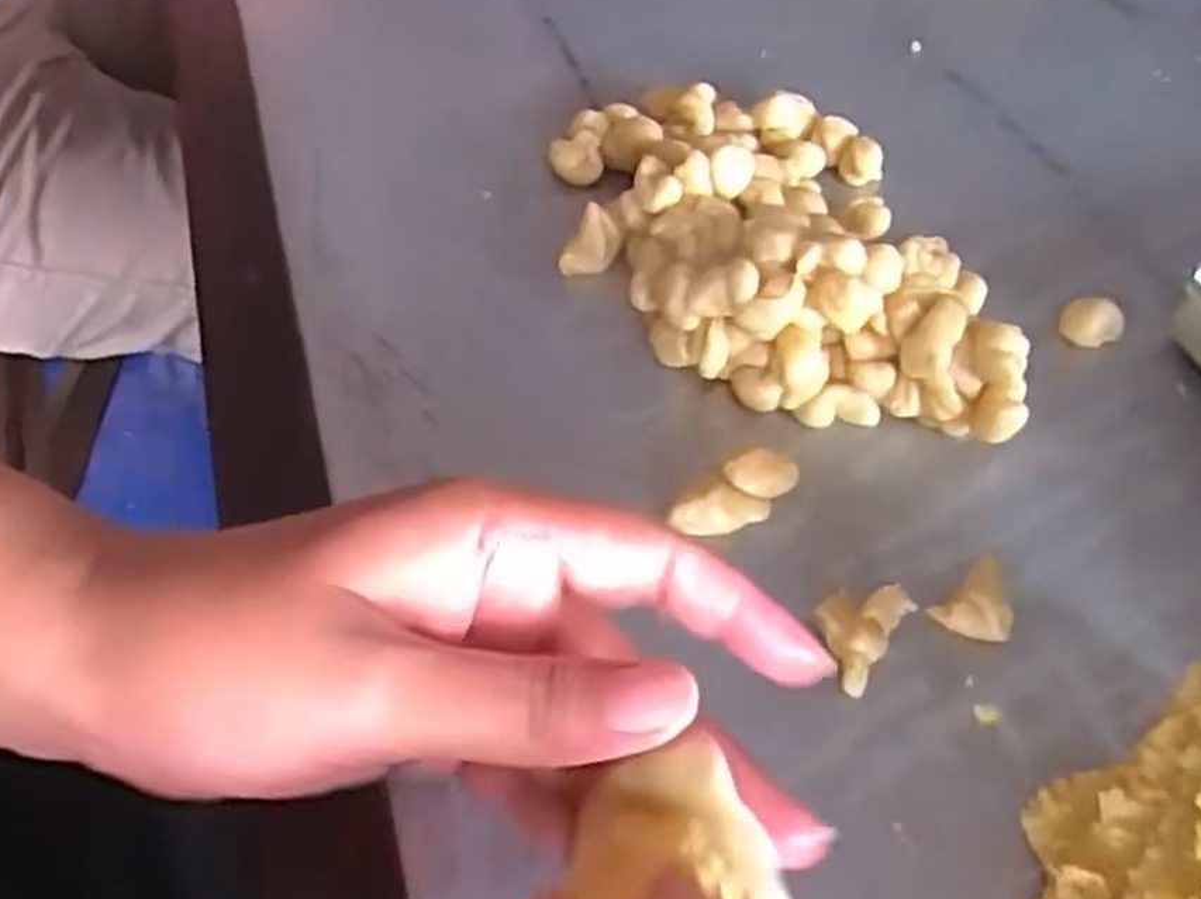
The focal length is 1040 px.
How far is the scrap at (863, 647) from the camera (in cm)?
30.9
